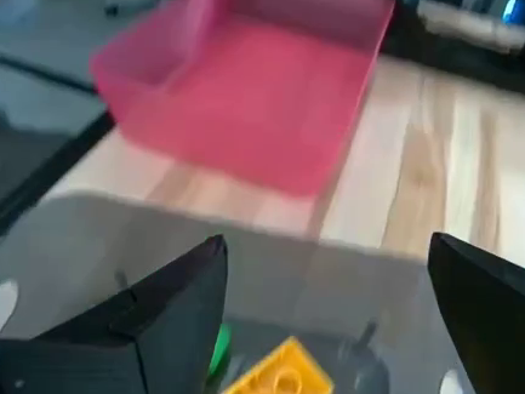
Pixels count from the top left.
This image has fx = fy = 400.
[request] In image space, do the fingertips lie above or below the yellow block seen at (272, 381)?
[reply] Above
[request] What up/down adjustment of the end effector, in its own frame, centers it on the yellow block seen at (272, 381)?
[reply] Down 3.9 inches
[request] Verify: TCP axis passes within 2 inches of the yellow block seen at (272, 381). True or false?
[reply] False
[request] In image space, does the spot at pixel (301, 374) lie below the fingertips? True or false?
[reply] True
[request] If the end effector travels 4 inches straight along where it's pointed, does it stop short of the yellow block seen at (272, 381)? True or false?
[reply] False
